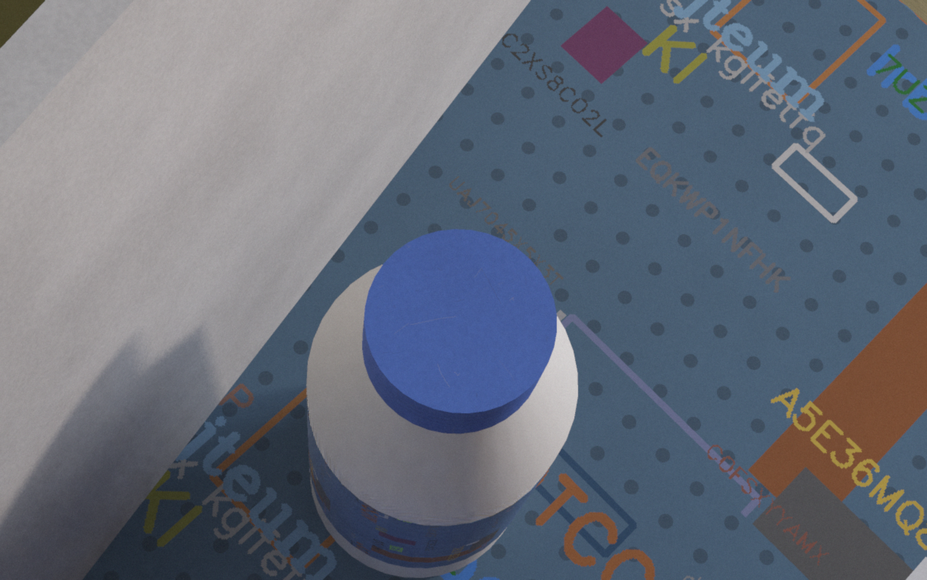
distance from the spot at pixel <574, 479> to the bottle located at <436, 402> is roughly 12 centimetres
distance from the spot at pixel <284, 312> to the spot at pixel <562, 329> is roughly 9 centimetres
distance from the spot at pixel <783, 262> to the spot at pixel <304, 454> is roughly 13 centimetres
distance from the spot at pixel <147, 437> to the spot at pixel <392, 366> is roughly 9 centimetres
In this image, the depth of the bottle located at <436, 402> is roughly 21 centimetres.
